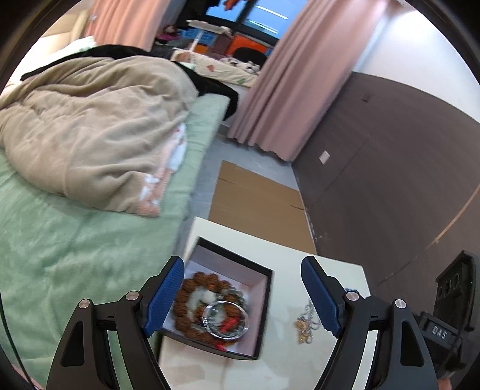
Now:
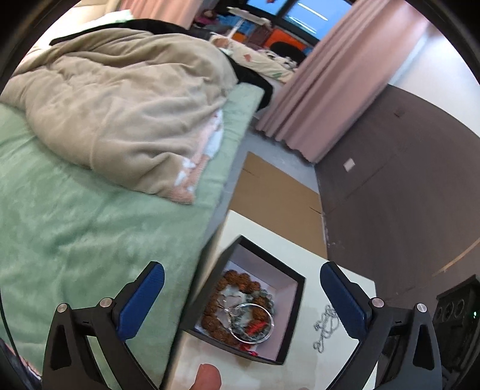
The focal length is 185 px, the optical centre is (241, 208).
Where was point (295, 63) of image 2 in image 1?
[257, 66]
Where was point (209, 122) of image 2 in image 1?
[172, 137]
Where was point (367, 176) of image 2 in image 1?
[343, 165]
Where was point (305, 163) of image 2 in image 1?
[281, 163]
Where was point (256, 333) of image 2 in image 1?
[229, 330]
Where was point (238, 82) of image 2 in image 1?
[200, 93]
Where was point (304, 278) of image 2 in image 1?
[271, 271]
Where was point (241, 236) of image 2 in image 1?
[199, 238]
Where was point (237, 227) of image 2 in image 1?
[203, 232]
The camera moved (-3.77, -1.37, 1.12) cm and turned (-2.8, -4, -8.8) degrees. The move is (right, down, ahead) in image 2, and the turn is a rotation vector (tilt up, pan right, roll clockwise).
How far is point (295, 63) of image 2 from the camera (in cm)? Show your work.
Same point in image 1: (257, 66)
Lens distortion: too large to triangulate
Depth by eye ≈ 117.6 cm
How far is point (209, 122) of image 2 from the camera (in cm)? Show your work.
Same point in image 1: (172, 137)
Lens distortion: too large to triangulate
Depth by eye ≈ 40.1 cm
